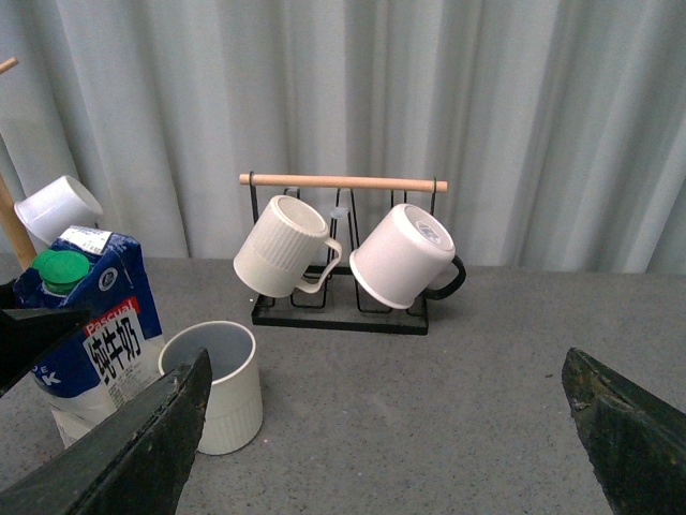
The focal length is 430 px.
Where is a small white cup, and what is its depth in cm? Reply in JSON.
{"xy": [234, 405], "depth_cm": 36.6}
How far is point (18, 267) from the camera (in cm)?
67.2
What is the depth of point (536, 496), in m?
0.358
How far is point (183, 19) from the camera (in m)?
0.530
